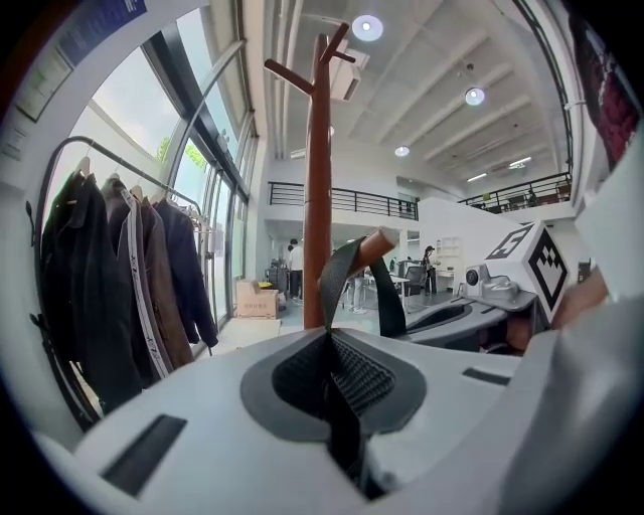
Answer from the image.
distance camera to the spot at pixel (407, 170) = 5.40 m
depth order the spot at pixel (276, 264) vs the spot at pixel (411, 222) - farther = the spot at pixel (411, 222)
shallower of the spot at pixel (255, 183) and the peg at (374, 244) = the peg at (374, 244)
